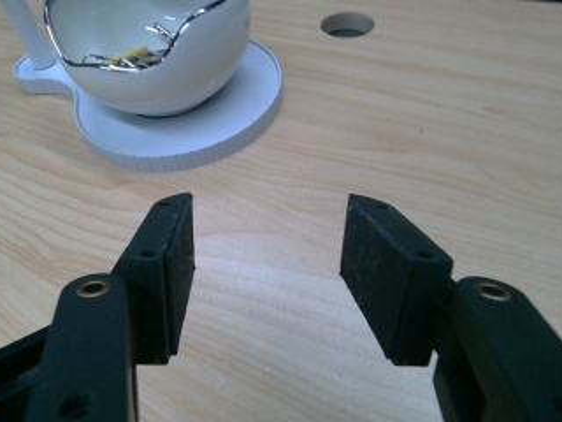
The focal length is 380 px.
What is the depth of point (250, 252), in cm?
22.1
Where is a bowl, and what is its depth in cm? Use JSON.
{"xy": [178, 67], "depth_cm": 22.7}
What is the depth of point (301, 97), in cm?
30.3
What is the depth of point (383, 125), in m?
0.272
